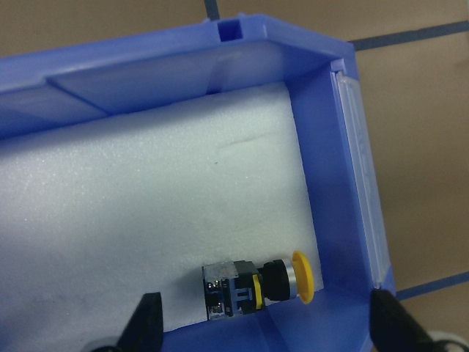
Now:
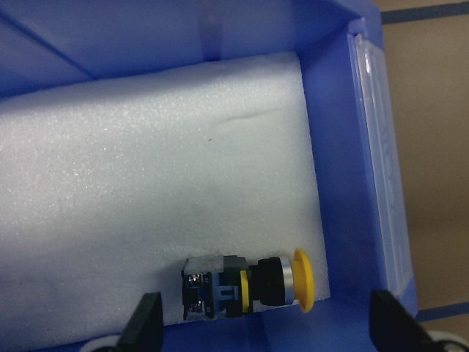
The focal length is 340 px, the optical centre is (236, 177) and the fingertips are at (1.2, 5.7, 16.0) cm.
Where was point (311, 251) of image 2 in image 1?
[306, 251]
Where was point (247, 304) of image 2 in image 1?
[260, 302]
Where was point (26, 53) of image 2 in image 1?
[61, 105]
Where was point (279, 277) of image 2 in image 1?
[284, 276]
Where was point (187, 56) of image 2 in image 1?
[194, 92]
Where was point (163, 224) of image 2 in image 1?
[180, 238]
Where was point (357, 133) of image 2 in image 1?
[341, 153]
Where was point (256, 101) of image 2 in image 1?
[253, 127]
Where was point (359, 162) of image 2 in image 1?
[344, 176]
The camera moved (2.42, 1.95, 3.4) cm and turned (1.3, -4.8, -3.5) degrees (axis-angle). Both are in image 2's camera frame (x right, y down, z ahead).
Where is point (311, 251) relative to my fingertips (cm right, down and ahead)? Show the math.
Match in image 1: (306, 251)
Lens distortion: small
Corrected for the turn = (306, 251) rotated by (-1.3, 4.8, 3.5) degrees = (332, 266)
Shift in x = 332 - 311 = 21 px
Pixels from centre = 332 - 236 = 96 px
Depth = (focal length × move right - pixels from centre × move ahead) / shift = (340 × 2.42 - 96 × 3.4) / 21 = (822.8 - 326.4) / 21 = 496.4 / 21 = 23.6 cm
Right of the camera = (x - centre x) × depth / focal length = (311 - 236) × 23.6 / 340 = 5.2 cm
Down from the camera = (y - centre y) × depth / focal length = (251 - 177) × 23.6 / 340 = 5.1 cm
From the fingertips = (right, down, depth) - fingertips = (5.2, 5.1, 23.6) - (1.2, 5.7, 16.0) = (4.0, -0.6, 7.6) cm
Between the fingers? no
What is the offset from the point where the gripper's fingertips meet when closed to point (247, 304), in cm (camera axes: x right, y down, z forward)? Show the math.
Match in image 1: (260, 302)
Lens distortion: small
Corrected for the turn = (260, 302) rotated by (-1.3, 4.8, 3.5) degrees = (281, 314)
Shift in x = 281 - 247 = 34 px
Pixels from centre = 281 - 236 = 45 px
Depth = (focal length × move right - pixels from centre × move ahead) / shift = (340 × 2.42 - 45 × 3.4) / 34 = (822.8 - 153) / 34 = 669.8 / 34 = 19.7 cm
Right of the camera = (x - centre x) × depth / focal length = (247 - 236) × 19.7 / 340 = 0.6 cm
Down from the camera = (y - centre y) × depth / focal length = (304 - 177) × 19.7 / 340 = 7.4 cm
From the fingertips = (right, down, depth) - fingertips = (0.6, 7.4, 19.7) - (1.2, 5.7, 16.0) = (-0.6, 1.7, 3.7) cm
Between the fingers? no
